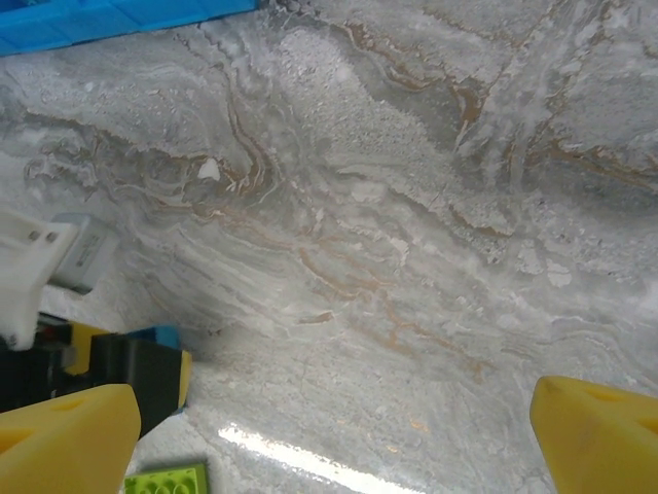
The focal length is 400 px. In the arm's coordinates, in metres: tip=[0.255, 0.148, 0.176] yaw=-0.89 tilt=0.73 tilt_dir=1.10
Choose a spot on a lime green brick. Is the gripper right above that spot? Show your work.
Lime green brick: pixel (181, 479)
Spot straight below the gripper: (427, 358)
Offset right in the image ≈ -0.172 m
Offset up in the image ≈ -0.081 m
Image right, in the arm's axes = (cos(yaw), sin(yaw)) = (cos(-0.89), sin(-0.89)) = (0.629, -0.777)
Image up, in the arm's axes = (-sin(yaw), cos(yaw)) = (0.777, 0.629)
Move = offset right · image right + offset up · image up = -0.172 · (0.629, -0.777) + (-0.081) · (0.777, 0.629) = (-0.171, 0.083) m
New position = tip + move = (0.255, 0.148) + (-0.171, 0.083) = (0.084, 0.231) m
Length of the move = √((-0.171)² + 0.083²) = 0.190 m
Lined up (within 0.02 m)? 0.190 ≥ 0.02, so no
